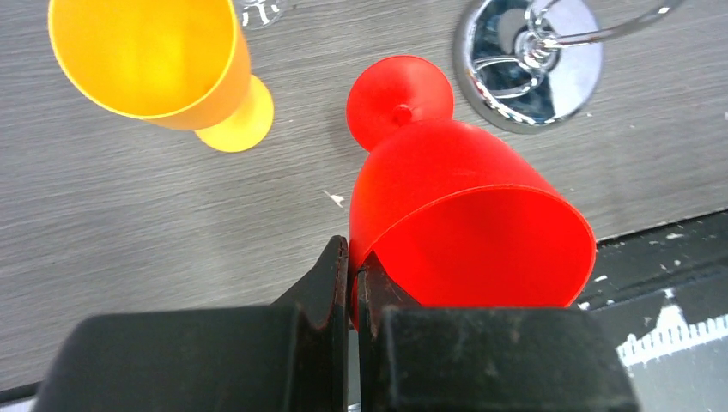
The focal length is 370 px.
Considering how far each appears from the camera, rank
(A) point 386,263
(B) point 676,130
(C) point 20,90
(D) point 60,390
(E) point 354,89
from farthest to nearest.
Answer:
(B) point 676,130 → (C) point 20,90 → (E) point 354,89 → (A) point 386,263 → (D) point 60,390

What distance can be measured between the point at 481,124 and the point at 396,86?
0.494ft

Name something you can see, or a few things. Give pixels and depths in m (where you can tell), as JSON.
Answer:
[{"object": "orange goblet", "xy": [151, 60], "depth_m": 0.220}, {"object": "red plastic wine glass", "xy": [464, 202]}]

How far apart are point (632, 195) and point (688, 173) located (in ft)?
0.229

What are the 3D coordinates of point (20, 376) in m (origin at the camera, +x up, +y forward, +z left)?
(-0.148, 0.323, 0.301)

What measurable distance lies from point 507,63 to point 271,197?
25.3cm

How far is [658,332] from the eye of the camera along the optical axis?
0.386 m

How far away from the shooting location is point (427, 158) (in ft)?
0.412

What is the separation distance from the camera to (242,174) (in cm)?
33.9

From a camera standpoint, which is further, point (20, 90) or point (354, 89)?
point (20, 90)

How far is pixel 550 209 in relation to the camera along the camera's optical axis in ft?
0.472

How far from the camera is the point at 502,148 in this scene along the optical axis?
0.435 feet

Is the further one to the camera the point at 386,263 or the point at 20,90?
the point at 20,90

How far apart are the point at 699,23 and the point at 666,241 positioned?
231 mm

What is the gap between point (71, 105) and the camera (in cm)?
32.1

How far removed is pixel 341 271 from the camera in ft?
0.355

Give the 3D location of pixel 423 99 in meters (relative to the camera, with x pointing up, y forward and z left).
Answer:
(0.072, 0.248, -0.040)

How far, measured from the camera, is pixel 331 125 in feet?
1.140
